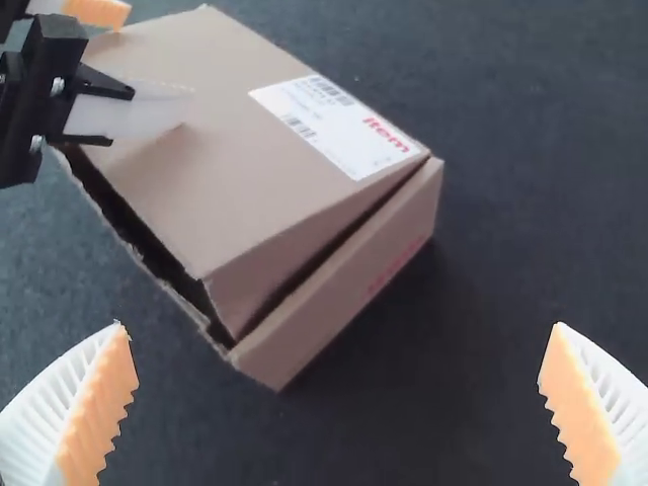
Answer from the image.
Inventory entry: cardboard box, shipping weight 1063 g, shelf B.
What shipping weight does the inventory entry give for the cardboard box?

The entry gives a shipping weight of 1063 g.

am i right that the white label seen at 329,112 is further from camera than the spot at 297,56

No

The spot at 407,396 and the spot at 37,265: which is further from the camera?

The spot at 37,265

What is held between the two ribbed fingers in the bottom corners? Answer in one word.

Nothing

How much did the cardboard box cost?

I can't tell the price of the box from the photo.

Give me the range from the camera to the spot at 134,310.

Roughly 32.2 cm

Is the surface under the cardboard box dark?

Yes, it's dark.

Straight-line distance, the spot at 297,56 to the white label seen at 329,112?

Roughly 16.5 cm

